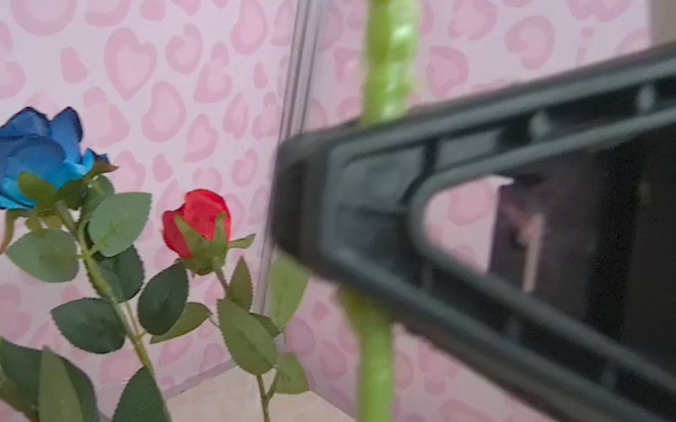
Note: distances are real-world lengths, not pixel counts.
distance from point 673,147 to point 294,378 is roughly 357 mm
distance from point 232,192 to point 483,127 is roughly 802 mm
distance from point 105,202 to point 266,341 is roughly 145 mm
The depth at point 512,6 is 741 mm.
